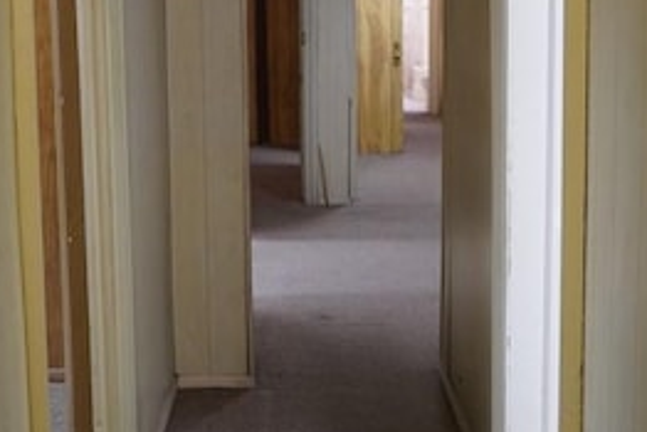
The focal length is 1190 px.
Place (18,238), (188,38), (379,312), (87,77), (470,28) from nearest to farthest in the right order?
(18,238), (87,77), (470,28), (188,38), (379,312)

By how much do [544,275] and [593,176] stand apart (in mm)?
1004

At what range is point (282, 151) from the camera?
33.0 feet

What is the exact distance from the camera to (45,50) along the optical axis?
3.84 meters

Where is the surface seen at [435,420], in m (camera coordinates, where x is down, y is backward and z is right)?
(0.66, -3.89, 0.36)

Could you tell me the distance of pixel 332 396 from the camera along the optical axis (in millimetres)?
4137

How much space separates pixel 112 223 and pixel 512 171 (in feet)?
3.21

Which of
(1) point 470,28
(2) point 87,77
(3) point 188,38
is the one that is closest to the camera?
(2) point 87,77

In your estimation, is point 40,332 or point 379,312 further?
point 379,312

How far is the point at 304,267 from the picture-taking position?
6.01 m

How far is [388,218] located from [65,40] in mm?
4650

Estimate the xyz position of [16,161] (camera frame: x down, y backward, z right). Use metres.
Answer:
(-0.09, -1.87, -0.49)

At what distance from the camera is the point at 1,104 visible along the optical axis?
178 cm

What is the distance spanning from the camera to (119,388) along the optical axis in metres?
2.95

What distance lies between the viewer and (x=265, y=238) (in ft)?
21.9

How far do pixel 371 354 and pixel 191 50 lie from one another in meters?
1.39

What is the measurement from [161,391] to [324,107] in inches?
159

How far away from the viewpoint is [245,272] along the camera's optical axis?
417cm

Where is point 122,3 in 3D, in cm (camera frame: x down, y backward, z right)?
(-53, -293, -50)

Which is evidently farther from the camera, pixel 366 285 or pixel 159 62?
pixel 366 285

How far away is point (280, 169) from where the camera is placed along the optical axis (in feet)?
29.8

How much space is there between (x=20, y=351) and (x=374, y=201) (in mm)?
6009

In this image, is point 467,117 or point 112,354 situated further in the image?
point 467,117
